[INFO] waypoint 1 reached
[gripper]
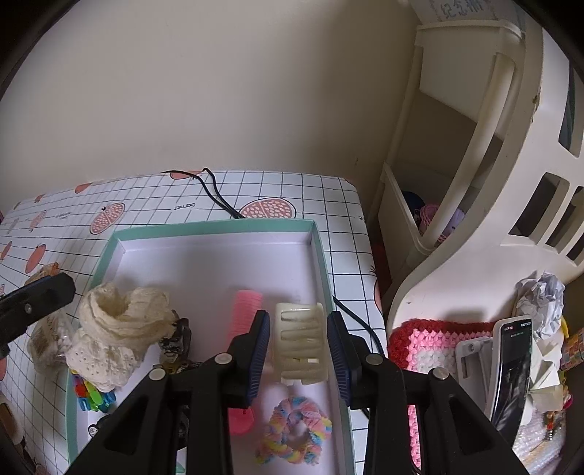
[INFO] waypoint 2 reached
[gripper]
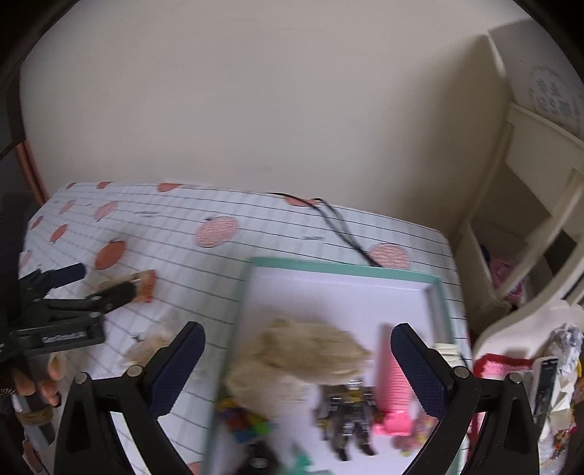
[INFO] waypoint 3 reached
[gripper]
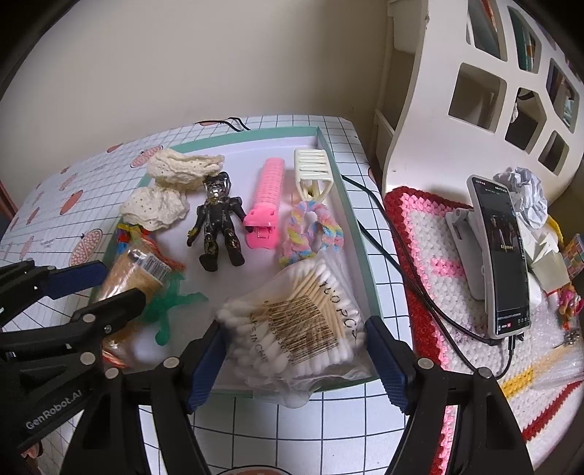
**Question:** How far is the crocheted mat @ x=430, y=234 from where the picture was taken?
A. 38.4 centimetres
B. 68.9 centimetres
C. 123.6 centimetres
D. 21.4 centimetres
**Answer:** D

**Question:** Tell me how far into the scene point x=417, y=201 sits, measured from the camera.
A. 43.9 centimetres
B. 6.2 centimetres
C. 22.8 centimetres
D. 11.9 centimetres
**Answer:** C

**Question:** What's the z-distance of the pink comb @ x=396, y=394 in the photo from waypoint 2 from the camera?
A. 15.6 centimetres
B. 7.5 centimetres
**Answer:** A

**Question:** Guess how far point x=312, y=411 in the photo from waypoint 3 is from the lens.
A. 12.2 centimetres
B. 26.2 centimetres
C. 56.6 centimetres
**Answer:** A

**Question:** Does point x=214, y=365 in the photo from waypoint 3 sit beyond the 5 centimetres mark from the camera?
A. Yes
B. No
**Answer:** A

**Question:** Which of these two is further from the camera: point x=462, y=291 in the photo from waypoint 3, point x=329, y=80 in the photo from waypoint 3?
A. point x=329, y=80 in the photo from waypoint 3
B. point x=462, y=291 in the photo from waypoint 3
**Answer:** A

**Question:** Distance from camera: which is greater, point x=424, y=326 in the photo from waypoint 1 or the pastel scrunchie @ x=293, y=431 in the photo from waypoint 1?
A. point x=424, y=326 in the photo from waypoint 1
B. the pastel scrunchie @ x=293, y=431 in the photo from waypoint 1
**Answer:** A

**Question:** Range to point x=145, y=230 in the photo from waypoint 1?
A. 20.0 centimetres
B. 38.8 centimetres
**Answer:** A

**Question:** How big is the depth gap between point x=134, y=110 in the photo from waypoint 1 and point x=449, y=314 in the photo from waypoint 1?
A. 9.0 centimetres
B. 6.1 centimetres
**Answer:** A

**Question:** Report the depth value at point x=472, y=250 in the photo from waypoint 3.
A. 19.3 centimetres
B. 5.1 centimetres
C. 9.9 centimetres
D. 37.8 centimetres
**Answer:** A

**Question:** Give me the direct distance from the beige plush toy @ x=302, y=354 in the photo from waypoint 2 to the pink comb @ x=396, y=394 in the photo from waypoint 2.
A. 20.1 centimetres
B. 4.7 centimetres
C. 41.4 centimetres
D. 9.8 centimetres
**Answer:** D

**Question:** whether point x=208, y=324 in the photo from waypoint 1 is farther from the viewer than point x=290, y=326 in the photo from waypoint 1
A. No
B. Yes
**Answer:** B

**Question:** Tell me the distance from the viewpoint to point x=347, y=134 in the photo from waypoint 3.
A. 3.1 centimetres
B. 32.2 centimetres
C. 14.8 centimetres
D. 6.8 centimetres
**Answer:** B

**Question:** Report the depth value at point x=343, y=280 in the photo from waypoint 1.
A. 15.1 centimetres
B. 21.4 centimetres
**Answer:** B

